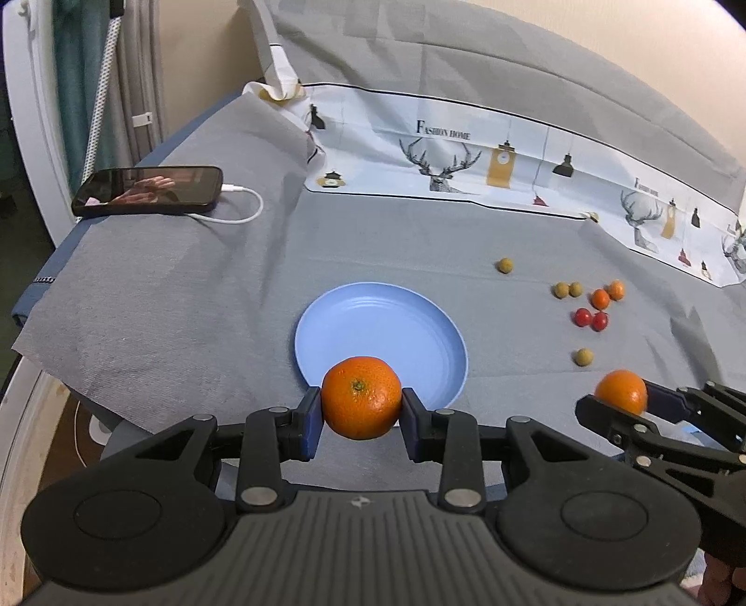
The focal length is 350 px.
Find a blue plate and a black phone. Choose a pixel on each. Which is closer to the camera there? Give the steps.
Blue plate: pixel (390, 322), depth ≈ 44.0 cm
Black phone: pixel (167, 190), depth ≈ 29.2 cm
Compare the depths: 29.2 < 44.0
Closer to the camera: black phone
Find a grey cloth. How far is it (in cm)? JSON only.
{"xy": [459, 51], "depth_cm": 56.5}
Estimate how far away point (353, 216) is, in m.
0.60
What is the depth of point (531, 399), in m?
0.40
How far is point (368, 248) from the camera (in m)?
0.55
